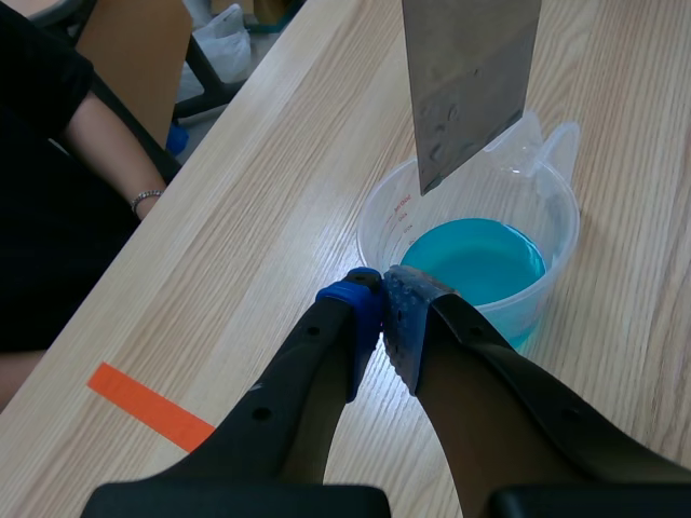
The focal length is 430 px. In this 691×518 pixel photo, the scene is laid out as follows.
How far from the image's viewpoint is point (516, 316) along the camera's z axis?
0.18 m

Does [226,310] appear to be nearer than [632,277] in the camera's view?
No

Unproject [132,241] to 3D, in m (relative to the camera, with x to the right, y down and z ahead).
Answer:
(-0.198, -0.024, 0.387)

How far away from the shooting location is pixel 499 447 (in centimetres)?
7.2

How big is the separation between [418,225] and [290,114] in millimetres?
226

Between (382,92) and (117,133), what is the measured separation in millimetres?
429

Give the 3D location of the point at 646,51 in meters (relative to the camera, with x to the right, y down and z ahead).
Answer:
(0.224, -0.163, 0.316)

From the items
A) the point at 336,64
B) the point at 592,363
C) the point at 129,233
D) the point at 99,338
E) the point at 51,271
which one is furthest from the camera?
the point at 129,233

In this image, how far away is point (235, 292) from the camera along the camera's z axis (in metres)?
0.32

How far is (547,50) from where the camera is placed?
1.143 ft

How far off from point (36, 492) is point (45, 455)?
0.075 ft

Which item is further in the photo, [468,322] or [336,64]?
[336,64]

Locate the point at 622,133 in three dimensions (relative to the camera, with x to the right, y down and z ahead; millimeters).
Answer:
(187, -92, 286)

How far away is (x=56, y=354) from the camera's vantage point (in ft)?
1.13

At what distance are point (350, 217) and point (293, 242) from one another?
0.05 m

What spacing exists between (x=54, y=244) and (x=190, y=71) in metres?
1.73

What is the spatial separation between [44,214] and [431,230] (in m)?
0.46

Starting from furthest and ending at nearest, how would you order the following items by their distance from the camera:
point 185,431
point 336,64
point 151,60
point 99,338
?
1. point 151,60
2. point 336,64
3. point 99,338
4. point 185,431

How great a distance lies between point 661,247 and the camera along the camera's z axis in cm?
24.0

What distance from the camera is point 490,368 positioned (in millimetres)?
72

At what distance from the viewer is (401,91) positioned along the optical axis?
14.90 inches

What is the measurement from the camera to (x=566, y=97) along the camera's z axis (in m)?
0.32

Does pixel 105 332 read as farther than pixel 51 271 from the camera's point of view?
No
